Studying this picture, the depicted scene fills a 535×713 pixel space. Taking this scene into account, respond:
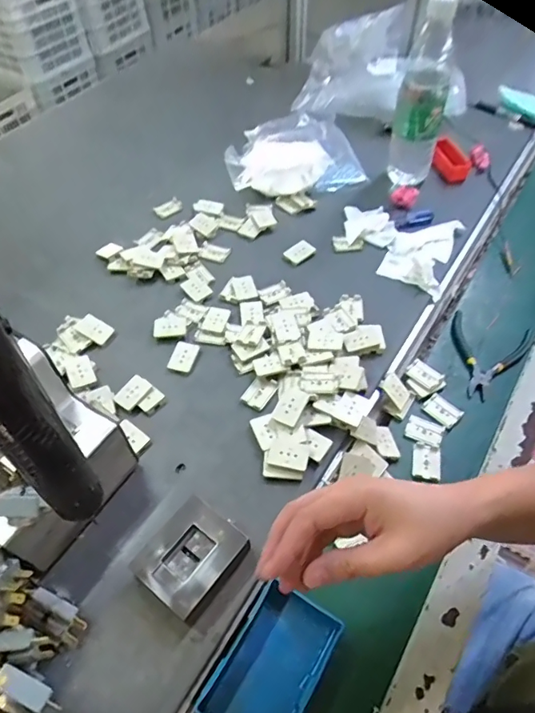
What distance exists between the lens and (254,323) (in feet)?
1.82

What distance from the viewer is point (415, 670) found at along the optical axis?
1.262 ft

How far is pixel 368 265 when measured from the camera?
2.083 feet

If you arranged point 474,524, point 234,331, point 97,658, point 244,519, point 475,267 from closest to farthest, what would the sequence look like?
1. point 474,524
2. point 97,658
3. point 244,519
4. point 234,331
5. point 475,267

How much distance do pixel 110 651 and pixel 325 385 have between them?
0.30 meters

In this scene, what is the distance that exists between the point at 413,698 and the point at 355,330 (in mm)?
346

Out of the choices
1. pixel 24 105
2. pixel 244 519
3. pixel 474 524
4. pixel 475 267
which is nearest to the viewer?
pixel 474 524

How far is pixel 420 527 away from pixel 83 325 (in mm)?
425

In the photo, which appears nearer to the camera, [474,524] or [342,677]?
[474,524]

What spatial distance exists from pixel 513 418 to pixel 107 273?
0.52 meters

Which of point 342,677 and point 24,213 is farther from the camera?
point 24,213

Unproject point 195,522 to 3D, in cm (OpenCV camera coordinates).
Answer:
(-6.2, 14.2, 40.6)

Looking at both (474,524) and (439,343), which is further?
(439,343)

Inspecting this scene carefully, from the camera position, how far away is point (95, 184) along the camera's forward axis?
0.74 m

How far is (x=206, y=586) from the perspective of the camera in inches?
14.67

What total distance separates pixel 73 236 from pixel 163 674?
0.56 metres

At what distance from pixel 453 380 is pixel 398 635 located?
28.3 cm

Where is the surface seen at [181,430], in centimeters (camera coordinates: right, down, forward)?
(-8.7, 7.6, 48.4)

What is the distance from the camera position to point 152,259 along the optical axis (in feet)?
2.02

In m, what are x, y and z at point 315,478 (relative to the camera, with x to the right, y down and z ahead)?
(0.046, 0.117, 0.456)

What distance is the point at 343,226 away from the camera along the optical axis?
2.182 ft

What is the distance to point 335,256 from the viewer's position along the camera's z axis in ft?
2.12

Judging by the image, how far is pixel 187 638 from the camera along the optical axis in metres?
0.37
